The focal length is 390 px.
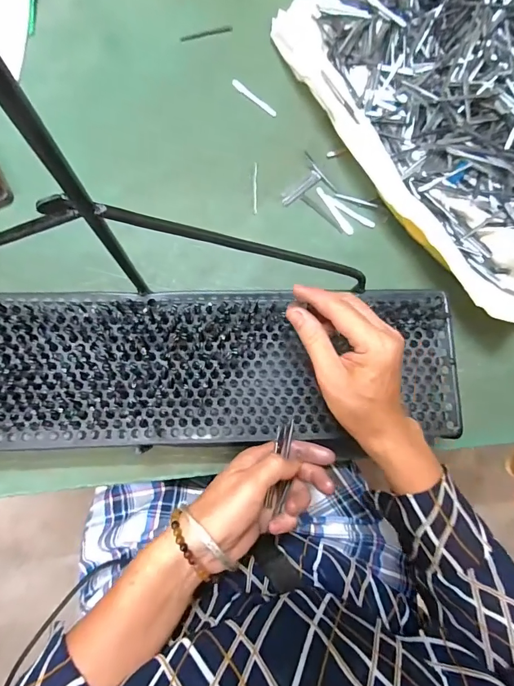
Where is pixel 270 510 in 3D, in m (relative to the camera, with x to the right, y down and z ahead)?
(0.011, 0.139, 0.324)

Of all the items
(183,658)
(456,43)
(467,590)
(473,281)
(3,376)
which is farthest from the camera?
(456,43)

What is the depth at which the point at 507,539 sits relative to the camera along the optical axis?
40.80 inches

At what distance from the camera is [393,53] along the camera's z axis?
48.9 cm

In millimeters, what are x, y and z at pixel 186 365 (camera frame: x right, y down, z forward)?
(-66, 22, 369)

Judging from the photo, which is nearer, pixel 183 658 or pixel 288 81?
pixel 183 658

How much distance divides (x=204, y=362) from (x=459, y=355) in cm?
30.1

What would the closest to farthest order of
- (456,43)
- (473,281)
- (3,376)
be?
1. (3,376)
2. (473,281)
3. (456,43)

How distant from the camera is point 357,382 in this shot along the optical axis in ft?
0.935

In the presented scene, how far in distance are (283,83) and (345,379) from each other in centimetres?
40.9

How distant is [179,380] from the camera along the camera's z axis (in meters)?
0.366

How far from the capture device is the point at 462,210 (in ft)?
1.521

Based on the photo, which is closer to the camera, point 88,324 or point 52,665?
point 52,665

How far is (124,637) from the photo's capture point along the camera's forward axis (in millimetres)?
269

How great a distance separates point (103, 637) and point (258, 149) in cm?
51.1

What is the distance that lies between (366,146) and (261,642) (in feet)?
1.600

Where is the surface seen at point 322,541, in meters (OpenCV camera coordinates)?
(0.069, 0.211, 0.415)

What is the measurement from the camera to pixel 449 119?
464mm

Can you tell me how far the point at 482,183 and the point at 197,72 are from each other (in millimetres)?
375

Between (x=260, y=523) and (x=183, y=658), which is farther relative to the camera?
(x=260, y=523)

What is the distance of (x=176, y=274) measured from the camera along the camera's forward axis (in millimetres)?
433

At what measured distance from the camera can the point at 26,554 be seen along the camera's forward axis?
3.356ft

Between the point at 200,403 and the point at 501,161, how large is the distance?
0.447m
